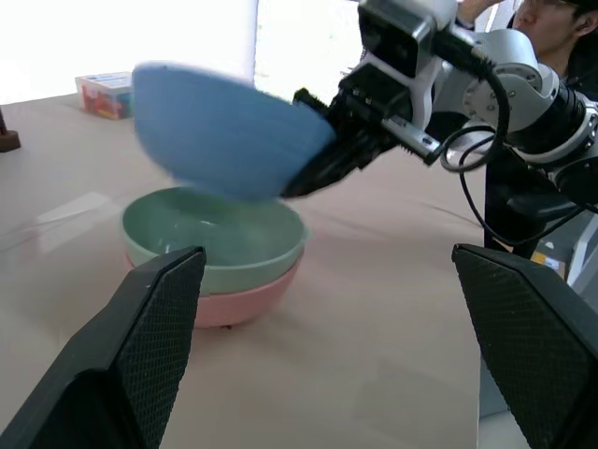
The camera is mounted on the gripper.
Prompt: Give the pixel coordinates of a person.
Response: (550, 19)

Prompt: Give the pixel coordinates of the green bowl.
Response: (220, 248)

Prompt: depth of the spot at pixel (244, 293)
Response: 0.235 meters

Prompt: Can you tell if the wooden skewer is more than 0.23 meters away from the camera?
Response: There isn't a wooden skewer in this view.

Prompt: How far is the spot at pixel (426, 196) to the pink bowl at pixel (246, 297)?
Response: 0.347 meters

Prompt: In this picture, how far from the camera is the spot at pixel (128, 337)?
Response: 0.060 meters

